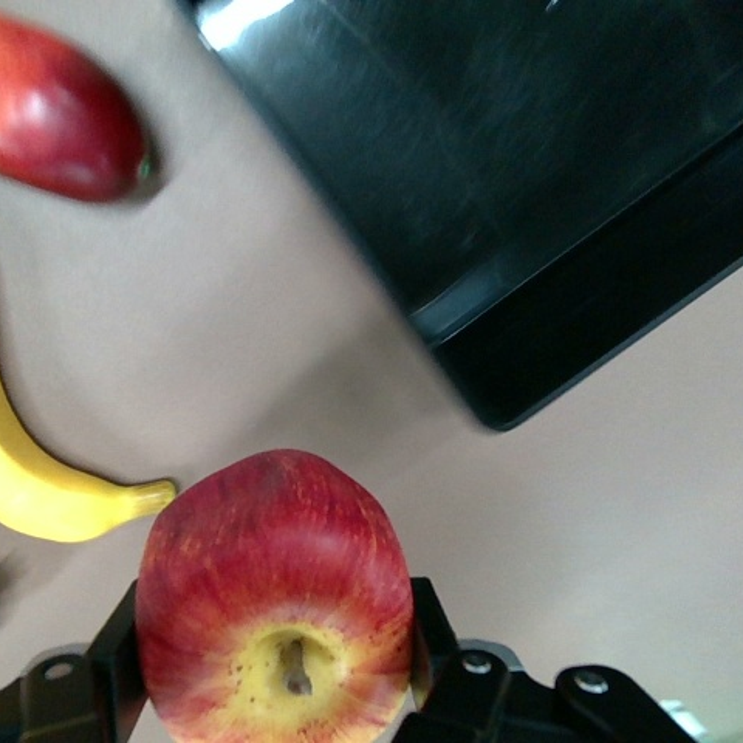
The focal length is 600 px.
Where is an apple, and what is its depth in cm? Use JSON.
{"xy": [274, 602], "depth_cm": 12.3}
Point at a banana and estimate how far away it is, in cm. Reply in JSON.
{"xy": [44, 499], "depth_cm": 31.4}
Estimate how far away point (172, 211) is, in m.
0.303
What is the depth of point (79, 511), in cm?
32.2
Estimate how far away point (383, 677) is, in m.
0.131
